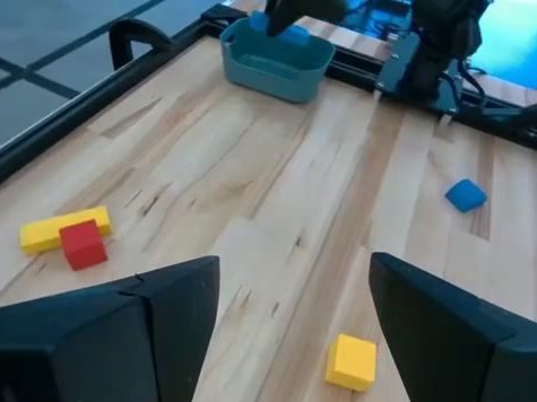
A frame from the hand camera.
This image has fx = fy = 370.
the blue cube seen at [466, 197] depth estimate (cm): 42.5
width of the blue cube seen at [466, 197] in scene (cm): 3.5
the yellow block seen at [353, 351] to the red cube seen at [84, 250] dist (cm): 23.6
